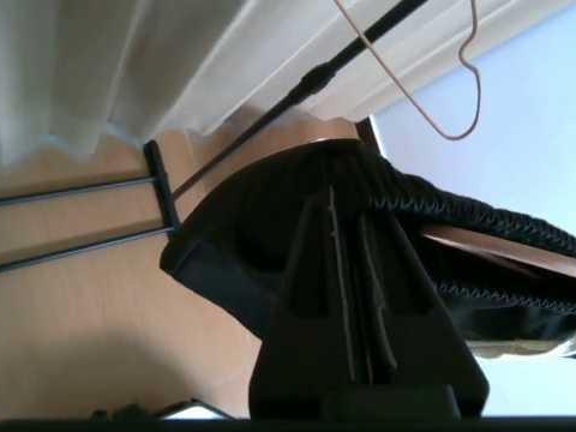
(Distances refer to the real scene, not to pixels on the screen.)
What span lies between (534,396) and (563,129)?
3.335ft

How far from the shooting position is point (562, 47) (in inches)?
47.08

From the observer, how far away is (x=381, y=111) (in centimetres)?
177.7

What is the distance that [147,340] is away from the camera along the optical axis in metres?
1.154

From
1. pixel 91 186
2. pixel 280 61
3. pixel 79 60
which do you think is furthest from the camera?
pixel 91 186

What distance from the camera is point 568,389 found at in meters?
1.351

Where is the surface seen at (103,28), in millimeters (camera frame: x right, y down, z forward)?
(-306, -314, 672)

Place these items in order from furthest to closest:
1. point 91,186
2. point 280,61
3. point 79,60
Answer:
point 91,186 > point 280,61 > point 79,60

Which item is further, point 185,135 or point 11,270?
point 185,135

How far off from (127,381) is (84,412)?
118 millimetres

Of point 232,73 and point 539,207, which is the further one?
point 539,207

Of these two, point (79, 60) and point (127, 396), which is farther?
point (127, 396)

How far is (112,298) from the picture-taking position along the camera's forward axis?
3.727ft

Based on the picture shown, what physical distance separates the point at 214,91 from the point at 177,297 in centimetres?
62.3

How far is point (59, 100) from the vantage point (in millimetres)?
890

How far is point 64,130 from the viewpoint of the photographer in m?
1.050

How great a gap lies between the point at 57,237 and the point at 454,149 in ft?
4.707

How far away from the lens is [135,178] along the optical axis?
124.8 cm

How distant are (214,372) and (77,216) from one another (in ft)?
2.012

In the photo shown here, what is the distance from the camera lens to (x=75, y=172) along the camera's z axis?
1.163 metres

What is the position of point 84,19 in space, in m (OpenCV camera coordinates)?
(-0.326, -0.316, 0.650)

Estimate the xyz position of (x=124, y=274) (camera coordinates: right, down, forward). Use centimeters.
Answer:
(-47.4, 16.9, 117.1)

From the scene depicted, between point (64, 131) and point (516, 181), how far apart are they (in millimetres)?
1484
